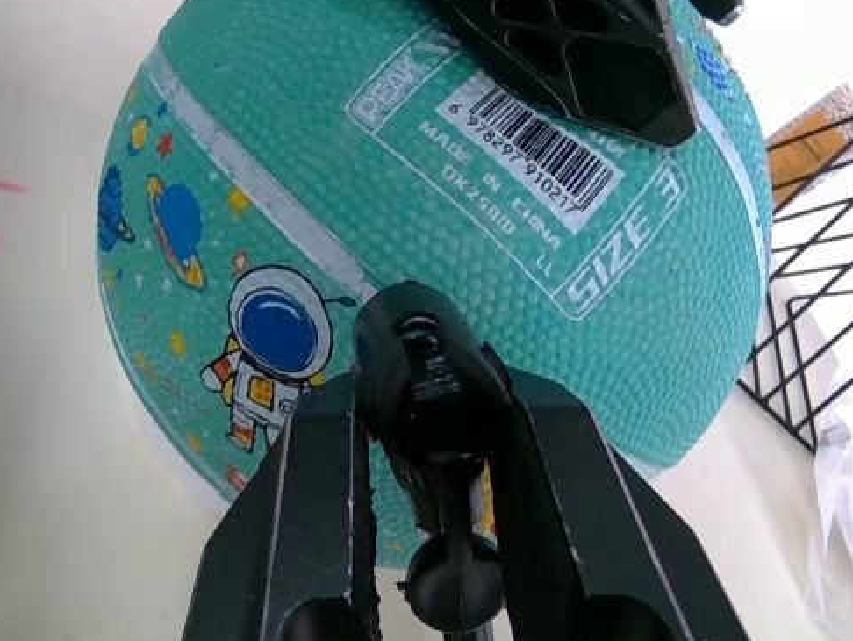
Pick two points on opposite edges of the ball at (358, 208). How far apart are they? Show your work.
Physical span ≈ 14.1 cm
Opposite edges: (99, 224), (767, 185)
Span in the image = sqrt((767 - 99)^2 + (224 - 185)^2) = 669 px
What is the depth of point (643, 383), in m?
0.12
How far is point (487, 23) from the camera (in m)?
0.11
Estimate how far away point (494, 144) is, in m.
0.11
